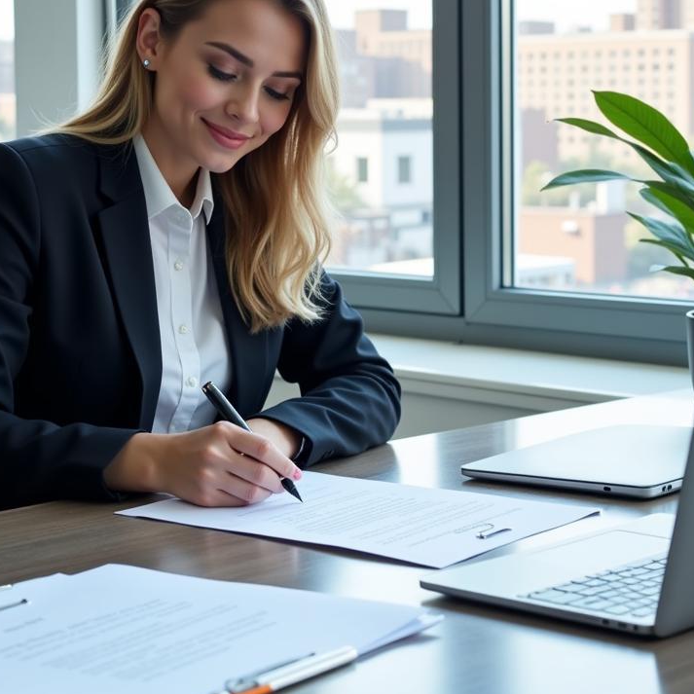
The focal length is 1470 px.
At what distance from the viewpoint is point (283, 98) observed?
1906 millimetres

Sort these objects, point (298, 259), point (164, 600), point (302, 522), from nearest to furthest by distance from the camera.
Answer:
point (164, 600)
point (302, 522)
point (298, 259)

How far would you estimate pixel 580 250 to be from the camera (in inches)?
104

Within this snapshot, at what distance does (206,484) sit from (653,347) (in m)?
1.30

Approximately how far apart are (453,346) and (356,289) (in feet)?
0.98

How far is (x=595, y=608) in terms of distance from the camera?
40.6 inches

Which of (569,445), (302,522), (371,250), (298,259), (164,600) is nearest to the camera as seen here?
(164,600)

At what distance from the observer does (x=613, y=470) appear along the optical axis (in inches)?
59.3

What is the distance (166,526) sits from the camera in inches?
52.4

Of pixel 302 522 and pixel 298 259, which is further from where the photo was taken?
pixel 298 259

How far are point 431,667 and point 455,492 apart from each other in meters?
0.52

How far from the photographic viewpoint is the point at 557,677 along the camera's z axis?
0.92 m

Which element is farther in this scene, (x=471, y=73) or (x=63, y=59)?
(x=63, y=59)

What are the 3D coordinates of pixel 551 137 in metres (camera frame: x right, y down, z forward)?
(0.37, -0.38, 2.66)

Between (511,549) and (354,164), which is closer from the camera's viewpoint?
(511,549)

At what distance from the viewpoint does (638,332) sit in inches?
99.5

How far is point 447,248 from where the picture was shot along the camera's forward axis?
2.80 meters

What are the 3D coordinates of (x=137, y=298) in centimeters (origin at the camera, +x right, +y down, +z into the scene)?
(-25, -6, 176)

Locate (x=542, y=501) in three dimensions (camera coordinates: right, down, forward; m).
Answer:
(0.19, 0.15, 1.43)

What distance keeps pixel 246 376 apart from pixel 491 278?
960 millimetres

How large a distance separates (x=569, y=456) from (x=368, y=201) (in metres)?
1.47

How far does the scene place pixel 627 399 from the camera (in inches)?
78.0

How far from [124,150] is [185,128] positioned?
8cm
